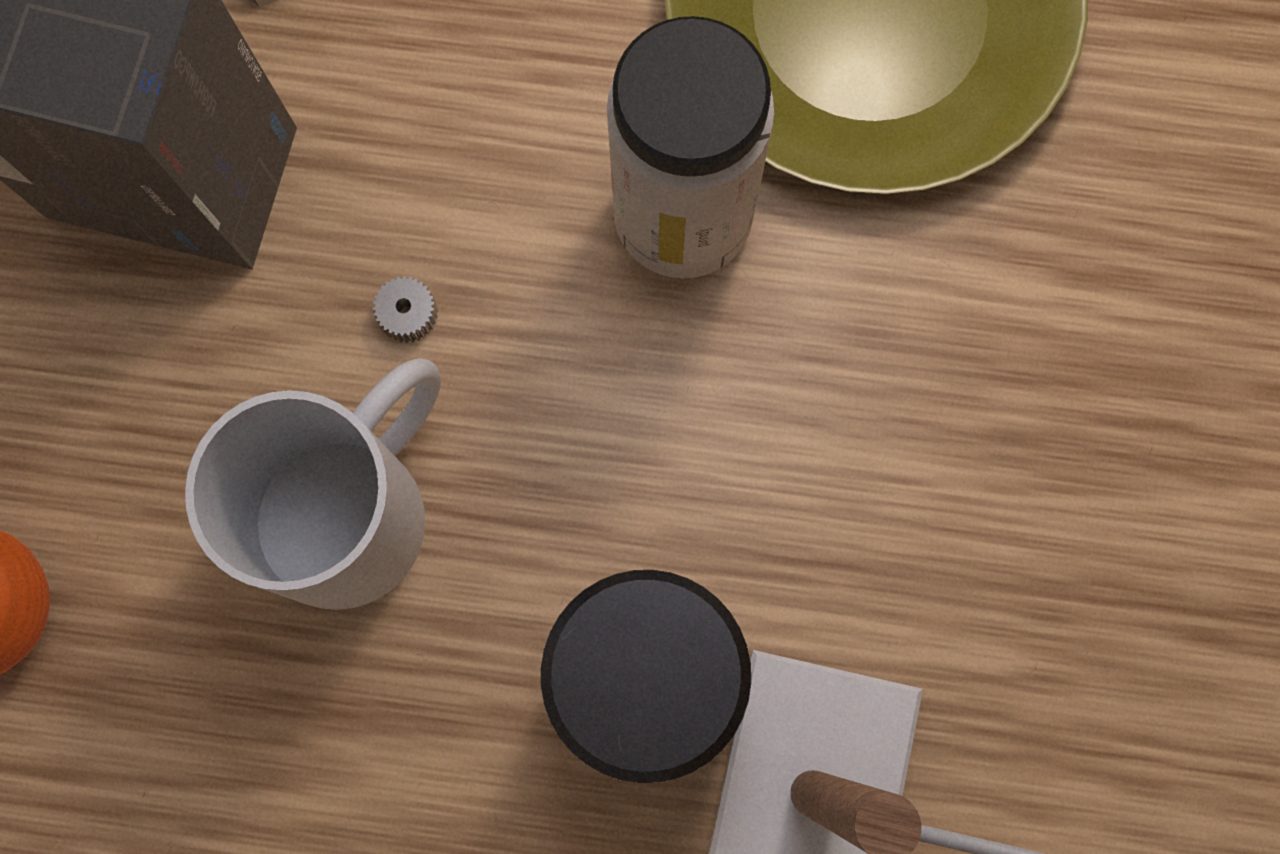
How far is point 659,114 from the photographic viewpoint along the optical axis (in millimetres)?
552

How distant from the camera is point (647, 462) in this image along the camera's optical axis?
0.67m

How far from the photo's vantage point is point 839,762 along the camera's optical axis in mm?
634

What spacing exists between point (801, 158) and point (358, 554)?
0.26 metres

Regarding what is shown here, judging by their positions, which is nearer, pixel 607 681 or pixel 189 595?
pixel 607 681

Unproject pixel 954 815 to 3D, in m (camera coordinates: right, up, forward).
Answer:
(0.129, -0.159, 0.644)

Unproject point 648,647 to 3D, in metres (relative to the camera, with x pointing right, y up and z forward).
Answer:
(0.003, -0.077, 0.549)

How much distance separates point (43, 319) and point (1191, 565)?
504mm

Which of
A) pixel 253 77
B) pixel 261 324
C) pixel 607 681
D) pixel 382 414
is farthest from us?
pixel 261 324

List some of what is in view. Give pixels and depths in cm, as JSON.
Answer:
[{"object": "can", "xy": [646, 676], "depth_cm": 54.7}, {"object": "jar", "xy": [688, 144], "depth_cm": 54.9}]

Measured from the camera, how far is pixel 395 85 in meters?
0.70

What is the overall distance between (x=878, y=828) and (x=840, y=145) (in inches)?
13.57

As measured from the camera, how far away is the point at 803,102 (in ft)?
2.29

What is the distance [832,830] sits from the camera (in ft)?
1.66

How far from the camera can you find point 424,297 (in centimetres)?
67.2

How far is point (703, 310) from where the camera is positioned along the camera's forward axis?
26.94 inches

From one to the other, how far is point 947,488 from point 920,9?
0.709 feet

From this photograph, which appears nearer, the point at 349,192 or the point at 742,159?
the point at 742,159
